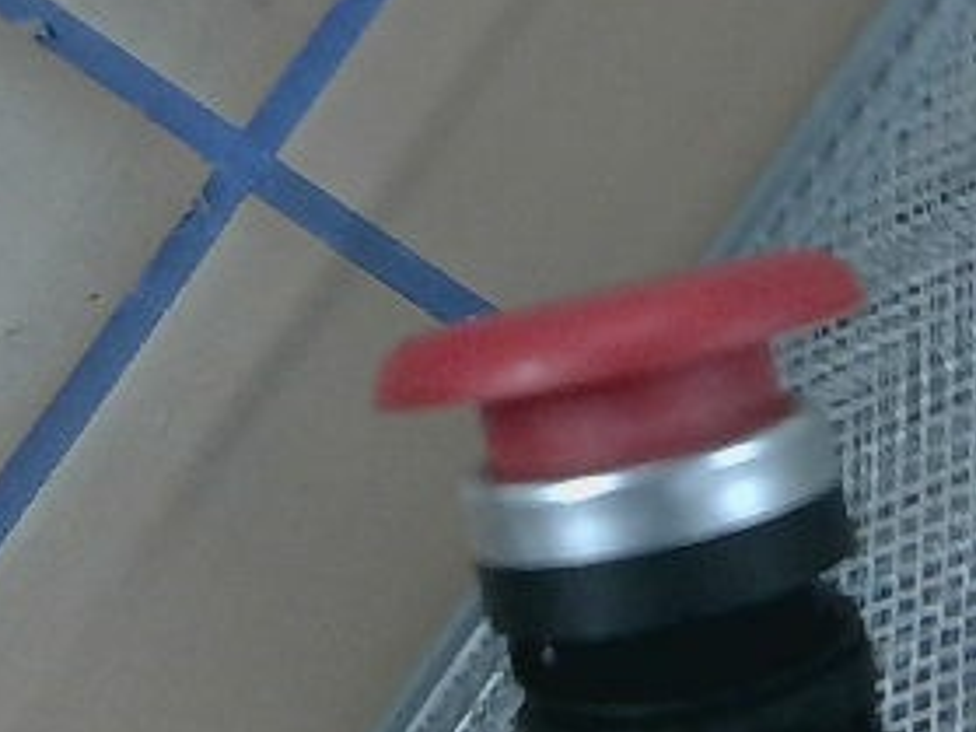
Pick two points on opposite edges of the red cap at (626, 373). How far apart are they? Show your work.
Actual size: about 1.5 cm
Endpoints: (608, 290), (646, 461)
Size in pixels = sqrt((646 - 608)^2 + (461 - 290)^2) = 175 px
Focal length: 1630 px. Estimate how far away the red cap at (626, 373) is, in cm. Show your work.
Depth = focal length * actual size / size in pixels = 1630 * 1.5 / 175 = 14.0 cm
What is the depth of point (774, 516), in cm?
13.6
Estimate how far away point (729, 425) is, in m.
0.14
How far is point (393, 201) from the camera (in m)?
0.38
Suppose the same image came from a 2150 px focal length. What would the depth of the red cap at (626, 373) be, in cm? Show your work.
Depth = focal length * actual size / size in pixels = 2150 * 1.5 / 175 = 18.4 cm
